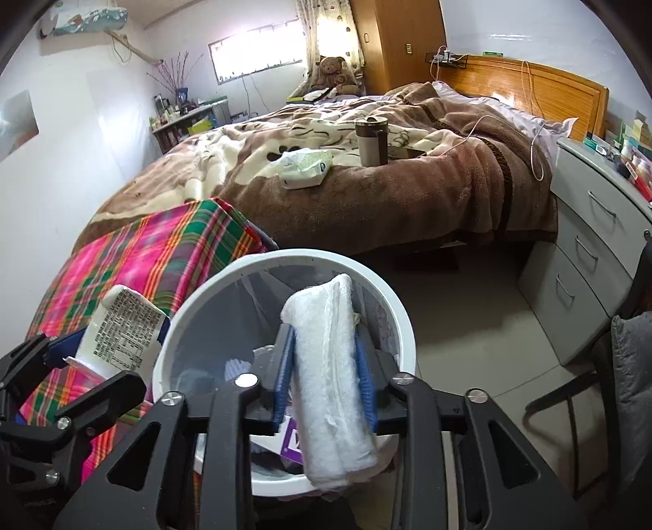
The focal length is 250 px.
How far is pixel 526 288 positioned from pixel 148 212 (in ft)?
4.20

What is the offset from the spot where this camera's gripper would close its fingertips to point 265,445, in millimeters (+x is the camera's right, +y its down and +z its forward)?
(-45, 104, 35)

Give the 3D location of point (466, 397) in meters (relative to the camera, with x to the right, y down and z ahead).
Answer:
(0.048, 0.041, 0.064)

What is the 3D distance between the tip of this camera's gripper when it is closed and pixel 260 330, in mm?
193

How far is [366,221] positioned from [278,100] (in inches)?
92.93

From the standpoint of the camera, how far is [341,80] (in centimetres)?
181.6

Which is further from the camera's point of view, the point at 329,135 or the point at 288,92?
the point at 288,92

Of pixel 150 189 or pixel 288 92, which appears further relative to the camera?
pixel 288 92

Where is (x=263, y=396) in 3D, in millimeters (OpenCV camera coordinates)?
(-18, 40, 72)

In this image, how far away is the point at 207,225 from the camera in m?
0.40

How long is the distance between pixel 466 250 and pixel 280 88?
233.1 cm

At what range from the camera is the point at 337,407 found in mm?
87

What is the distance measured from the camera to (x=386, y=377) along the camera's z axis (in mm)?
80

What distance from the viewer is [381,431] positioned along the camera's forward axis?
0.07 meters

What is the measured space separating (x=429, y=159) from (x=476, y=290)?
0.51 m

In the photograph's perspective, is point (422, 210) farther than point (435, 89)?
No

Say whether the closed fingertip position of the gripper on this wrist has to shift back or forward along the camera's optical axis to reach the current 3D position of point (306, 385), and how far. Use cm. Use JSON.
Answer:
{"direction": "back", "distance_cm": 3.4}

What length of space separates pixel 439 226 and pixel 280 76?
243.9 cm

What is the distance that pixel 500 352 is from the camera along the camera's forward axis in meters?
0.60

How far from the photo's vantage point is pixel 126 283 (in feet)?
0.99

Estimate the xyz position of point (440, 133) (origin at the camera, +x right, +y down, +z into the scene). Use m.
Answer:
(0.375, -0.433, 0.633)

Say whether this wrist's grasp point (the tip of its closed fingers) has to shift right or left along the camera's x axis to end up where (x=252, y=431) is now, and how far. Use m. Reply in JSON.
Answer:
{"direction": "left", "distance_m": 0.022}

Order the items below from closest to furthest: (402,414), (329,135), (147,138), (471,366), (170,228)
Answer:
(402,414), (170,228), (471,366), (329,135), (147,138)

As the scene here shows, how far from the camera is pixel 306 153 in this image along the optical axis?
0.55m

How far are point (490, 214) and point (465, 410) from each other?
0.62 m

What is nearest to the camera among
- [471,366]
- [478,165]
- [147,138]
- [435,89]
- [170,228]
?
[170,228]

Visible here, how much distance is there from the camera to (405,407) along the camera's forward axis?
68 mm
